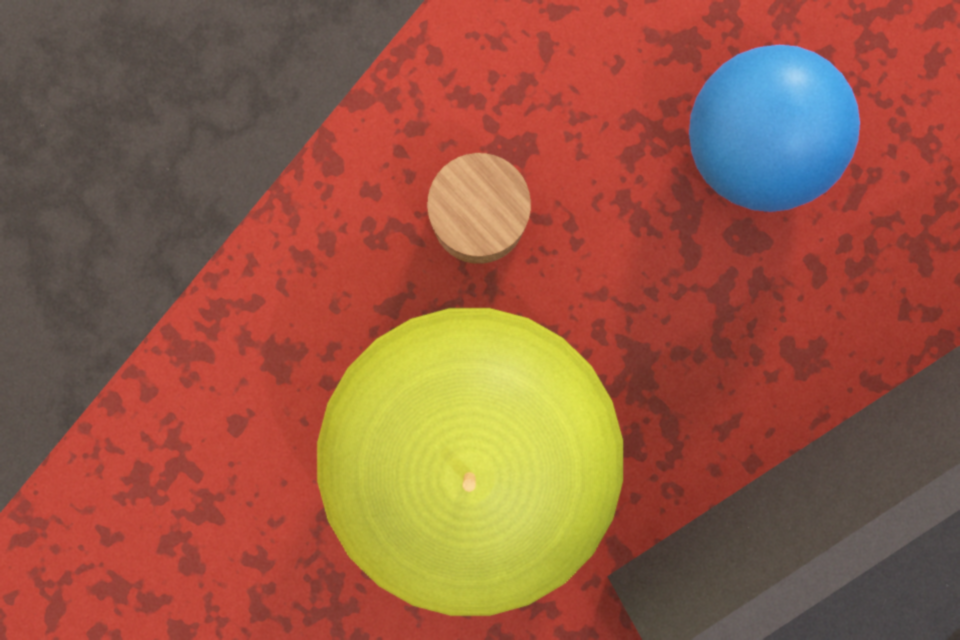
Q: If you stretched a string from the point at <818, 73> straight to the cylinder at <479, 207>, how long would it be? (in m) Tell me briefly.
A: About 0.090 m.
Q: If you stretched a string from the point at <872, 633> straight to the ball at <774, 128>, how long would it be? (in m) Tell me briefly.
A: About 0.144 m.
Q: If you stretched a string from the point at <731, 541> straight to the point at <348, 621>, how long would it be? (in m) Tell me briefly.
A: About 0.109 m.
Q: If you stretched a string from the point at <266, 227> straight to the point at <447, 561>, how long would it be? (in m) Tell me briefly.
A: About 0.116 m.
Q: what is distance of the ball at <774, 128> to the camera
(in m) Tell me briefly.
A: Around 0.240 m.
